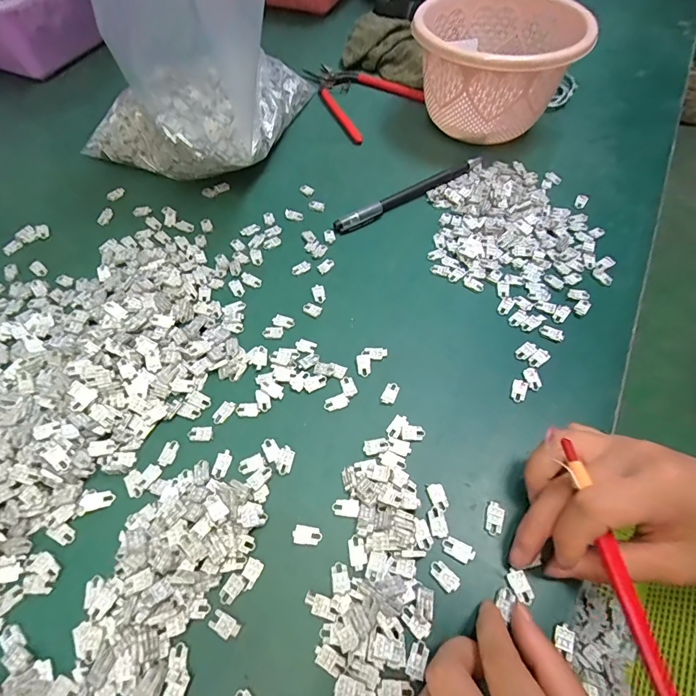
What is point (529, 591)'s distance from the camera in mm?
198

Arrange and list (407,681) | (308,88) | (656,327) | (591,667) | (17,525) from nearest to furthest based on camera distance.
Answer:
(407,681) → (17,525) → (591,667) → (308,88) → (656,327)

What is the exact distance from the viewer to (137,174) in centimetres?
38.3

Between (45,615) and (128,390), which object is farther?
(128,390)

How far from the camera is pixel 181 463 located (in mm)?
237

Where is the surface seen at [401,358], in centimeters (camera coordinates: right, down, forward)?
(3.5, 0.7, 27.3)

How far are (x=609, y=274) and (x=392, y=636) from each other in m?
0.283

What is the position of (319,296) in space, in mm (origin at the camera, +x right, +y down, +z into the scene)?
(-21, -38, 302)

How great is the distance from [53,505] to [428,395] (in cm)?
21.8

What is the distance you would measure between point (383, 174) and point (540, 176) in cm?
14.1

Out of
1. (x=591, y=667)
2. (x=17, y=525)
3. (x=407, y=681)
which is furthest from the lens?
(x=591, y=667)

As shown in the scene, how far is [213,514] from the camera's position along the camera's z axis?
0.686 feet

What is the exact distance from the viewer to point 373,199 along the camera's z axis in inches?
14.24

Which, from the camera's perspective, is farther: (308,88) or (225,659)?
(308,88)

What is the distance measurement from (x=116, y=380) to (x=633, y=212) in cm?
41.6

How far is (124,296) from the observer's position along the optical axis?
0.977ft

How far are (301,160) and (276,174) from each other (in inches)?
1.16

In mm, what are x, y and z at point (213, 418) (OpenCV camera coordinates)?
(-83, 43, 252)

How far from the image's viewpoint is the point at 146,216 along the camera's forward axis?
35.4 cm

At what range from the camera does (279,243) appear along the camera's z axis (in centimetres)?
33.2

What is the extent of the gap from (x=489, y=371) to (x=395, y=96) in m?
0.352

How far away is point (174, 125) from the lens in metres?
0.323
